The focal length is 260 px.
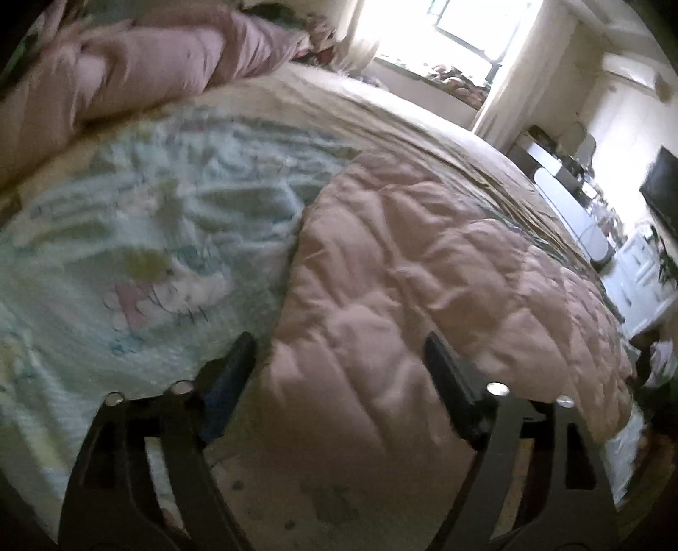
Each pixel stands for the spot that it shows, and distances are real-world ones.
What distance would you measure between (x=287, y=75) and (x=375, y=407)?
1227mm

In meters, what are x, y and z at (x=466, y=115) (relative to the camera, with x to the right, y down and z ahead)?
(1.349, -1.636, 2.165)

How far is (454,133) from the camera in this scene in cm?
105.5

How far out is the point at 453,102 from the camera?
2.102 metres

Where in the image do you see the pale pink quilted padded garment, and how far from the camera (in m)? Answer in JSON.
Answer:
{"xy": [424, 297], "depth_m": 0.137}

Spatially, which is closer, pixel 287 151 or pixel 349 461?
pixel 349 461

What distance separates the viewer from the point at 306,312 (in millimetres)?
101

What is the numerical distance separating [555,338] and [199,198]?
0.374 m

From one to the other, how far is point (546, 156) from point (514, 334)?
2.575 meters

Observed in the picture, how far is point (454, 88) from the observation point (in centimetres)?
199.7

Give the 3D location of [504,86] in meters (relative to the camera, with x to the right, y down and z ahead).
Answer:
(1.633, -1.812, 1.700)

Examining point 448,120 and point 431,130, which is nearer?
point 431,130

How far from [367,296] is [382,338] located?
0.072ft

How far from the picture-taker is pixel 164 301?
0.173 m

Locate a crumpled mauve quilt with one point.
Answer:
(140, 72)

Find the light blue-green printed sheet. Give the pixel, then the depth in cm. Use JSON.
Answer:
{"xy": [140, 237], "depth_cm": 20.5}

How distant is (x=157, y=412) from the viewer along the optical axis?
0.053 metres

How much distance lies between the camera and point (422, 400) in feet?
0.321

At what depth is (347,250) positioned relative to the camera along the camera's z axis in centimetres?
13.3

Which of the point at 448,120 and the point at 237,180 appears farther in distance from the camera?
the point at 448,120
